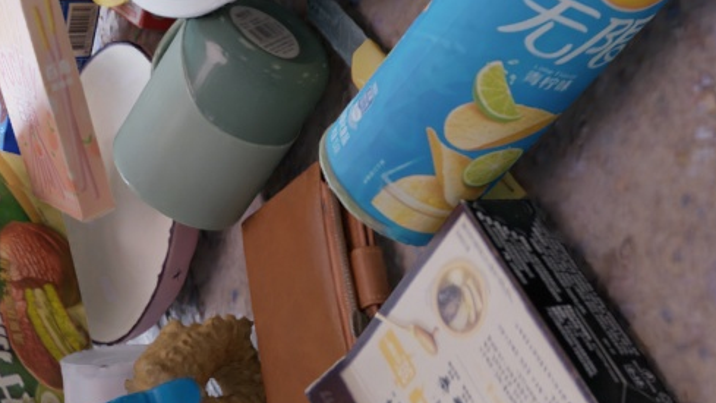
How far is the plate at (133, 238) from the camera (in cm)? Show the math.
Edges: (92, 56), (152, 327)
Real span ≈ 17.6 cm
Apparent span = √((152 - 92)² + (327 - 56)²) = 278 px
Focal length ≈ 1340 px
Distance = focal length × real span / apparent span = 1340 × 17.6 / 278 = 84.8 cm
